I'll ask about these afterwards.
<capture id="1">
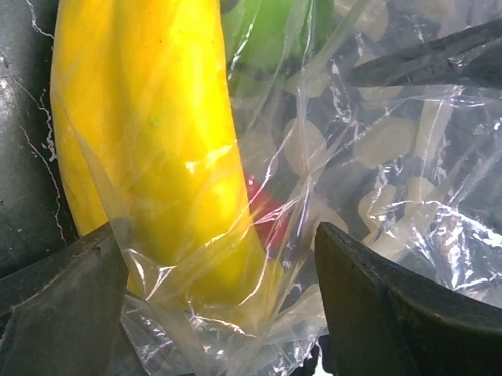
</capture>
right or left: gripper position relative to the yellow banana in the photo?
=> Right.
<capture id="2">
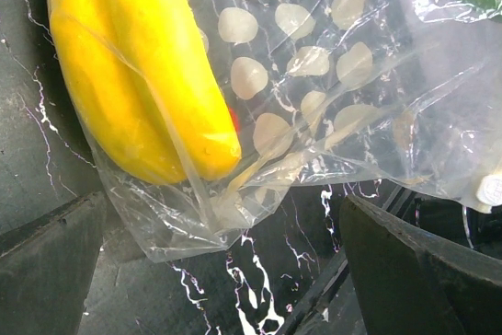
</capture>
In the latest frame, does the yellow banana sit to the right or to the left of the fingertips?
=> Left.
